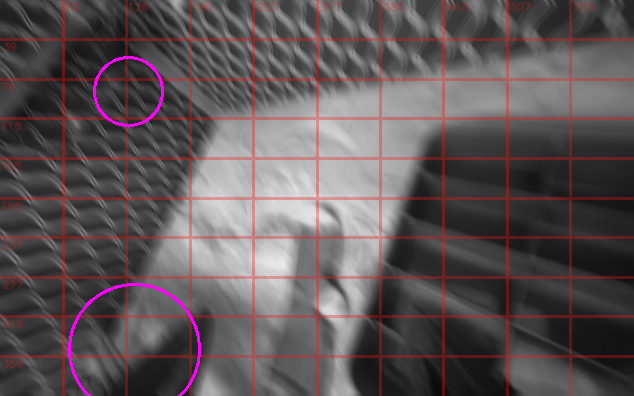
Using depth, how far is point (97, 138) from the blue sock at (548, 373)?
89.9 cm
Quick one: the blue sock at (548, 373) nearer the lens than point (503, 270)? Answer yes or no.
yes
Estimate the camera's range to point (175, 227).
65.6 cm
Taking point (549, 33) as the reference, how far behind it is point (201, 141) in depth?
48.3 cm
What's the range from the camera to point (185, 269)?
55.5 cm
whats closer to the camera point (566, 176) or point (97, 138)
point (566, 176)
